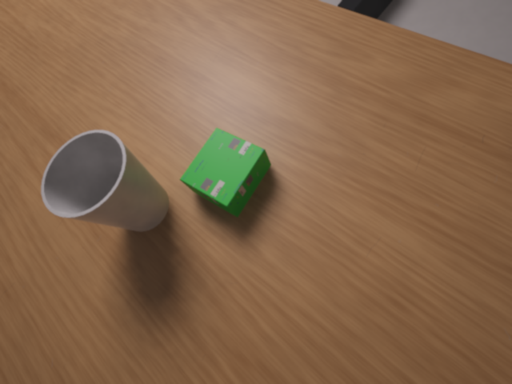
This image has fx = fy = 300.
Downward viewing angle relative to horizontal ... 64°
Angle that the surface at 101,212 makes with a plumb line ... 7°
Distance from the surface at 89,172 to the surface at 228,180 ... 148 mm
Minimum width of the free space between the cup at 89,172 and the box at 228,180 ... 27 mm
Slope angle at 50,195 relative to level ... 82°
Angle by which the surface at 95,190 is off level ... 82°
